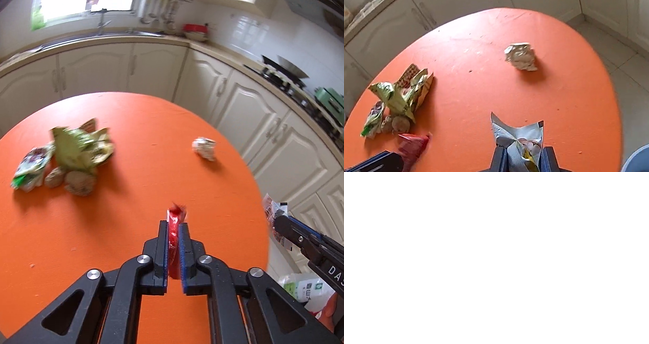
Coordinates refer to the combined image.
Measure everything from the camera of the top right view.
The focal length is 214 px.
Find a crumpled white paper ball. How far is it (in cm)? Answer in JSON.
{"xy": [521, 55], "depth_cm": 25.7}
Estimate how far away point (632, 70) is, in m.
1.019
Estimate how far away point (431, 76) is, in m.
0.330
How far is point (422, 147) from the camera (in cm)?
25.4
